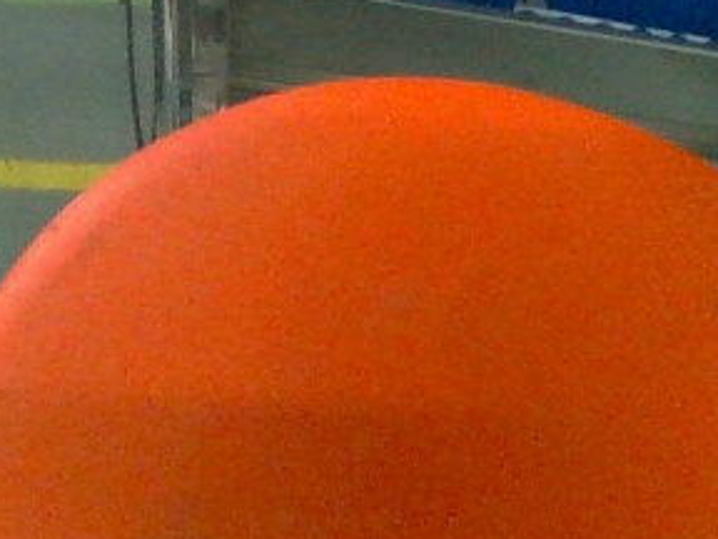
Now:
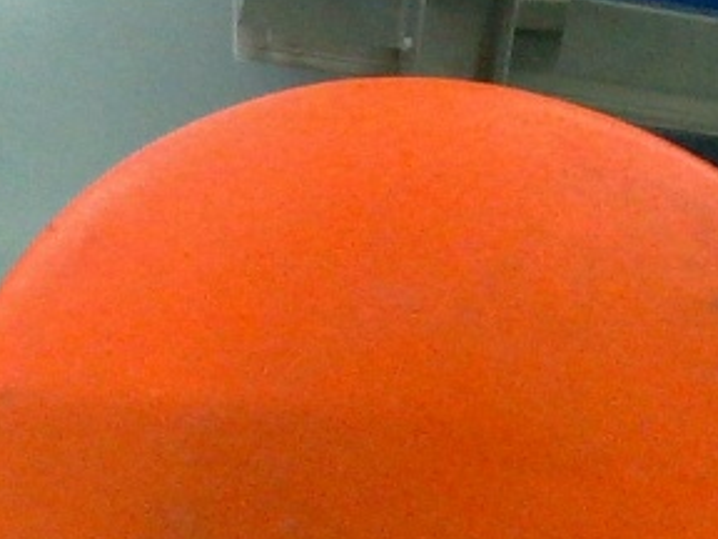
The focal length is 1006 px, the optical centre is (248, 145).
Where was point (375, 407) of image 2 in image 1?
moved
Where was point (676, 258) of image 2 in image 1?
on the gripper
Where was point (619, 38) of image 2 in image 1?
[338, 27]
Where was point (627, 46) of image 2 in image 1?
[348, 35]
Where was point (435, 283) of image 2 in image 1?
moved
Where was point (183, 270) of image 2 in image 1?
moved
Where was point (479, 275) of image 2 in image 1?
moved
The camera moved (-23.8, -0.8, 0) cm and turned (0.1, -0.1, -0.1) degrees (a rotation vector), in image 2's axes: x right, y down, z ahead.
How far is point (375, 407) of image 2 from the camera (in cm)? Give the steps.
Match in image 1: it moved, so can't triangulate
Depth by eye ≈ 6.8 cm
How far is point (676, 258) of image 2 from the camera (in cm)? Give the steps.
Match in image 1: it moves with the camera, so can't triangulate
Depth by eye ≈ 7.8 cm
